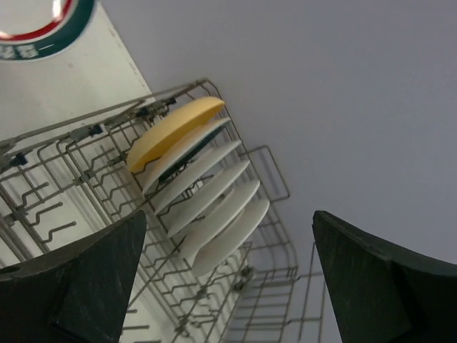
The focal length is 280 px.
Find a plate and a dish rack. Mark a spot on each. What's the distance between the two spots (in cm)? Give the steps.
Plate: pixel (213, 254), depth: about 45.5 cm
Dish rack: pixel (67, 184), depth: about 42.5 cm
Gap across the image: about 24.8 cm
Depth gap = 45.5 - 42.5 = 3.0 cm
Total distance = sqrt(gap across the image^2 + depth gap^2) = sqrt(24.8^2 + 3.0^2) = 25.0 cm
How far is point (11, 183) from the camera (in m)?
0.366
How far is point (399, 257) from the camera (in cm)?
8.2
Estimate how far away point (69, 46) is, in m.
0.300
